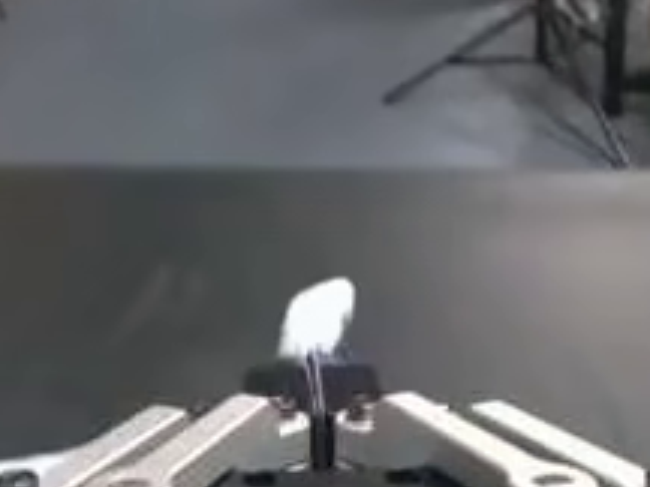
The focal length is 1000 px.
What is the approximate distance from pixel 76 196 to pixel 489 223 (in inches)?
7.93

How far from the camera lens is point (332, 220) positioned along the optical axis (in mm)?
450

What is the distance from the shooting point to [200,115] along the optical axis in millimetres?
2448

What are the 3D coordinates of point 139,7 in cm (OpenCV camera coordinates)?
(-61.2, -77.5, 316.9)

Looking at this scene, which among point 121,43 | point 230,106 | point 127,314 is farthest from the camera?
point 121,43

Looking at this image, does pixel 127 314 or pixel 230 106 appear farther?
pixel 230 106

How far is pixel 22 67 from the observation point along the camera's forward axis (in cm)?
282.2

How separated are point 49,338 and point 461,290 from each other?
0.166 metres

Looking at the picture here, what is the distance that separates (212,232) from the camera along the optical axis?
45.2 cm

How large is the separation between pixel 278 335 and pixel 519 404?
95 millimetres

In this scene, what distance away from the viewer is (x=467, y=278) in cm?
40.8

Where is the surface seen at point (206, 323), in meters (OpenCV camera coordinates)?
(-0.048, 0.031, 0.397)

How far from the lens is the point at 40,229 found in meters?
0.467

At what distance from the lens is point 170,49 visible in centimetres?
284.2

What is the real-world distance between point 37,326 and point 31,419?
56mm

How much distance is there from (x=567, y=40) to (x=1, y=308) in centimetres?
202.7

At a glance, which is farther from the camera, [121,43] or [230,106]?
[121,43]

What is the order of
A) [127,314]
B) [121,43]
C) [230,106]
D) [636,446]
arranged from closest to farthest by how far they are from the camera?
[636,446]
[127,314]
[230,106]
[121,43]

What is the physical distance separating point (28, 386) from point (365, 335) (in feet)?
0.422

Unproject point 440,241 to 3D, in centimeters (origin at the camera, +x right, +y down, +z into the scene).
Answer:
(4.8, -0.1, 43.0)

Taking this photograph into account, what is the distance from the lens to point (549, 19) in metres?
2.193

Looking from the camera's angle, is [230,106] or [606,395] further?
[230,106]

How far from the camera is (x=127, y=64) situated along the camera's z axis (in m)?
2.780
